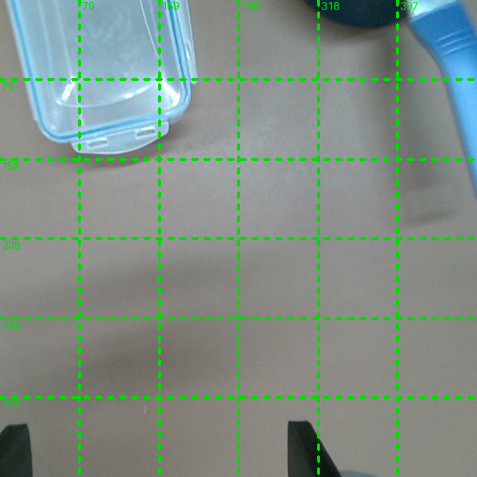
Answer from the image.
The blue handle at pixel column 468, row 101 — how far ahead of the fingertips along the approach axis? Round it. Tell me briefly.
Looks like 0.16 meters.

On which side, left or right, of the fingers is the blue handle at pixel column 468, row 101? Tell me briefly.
Right.

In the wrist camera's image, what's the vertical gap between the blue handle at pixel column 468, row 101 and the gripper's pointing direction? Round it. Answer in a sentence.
Go 0.16 meters up.

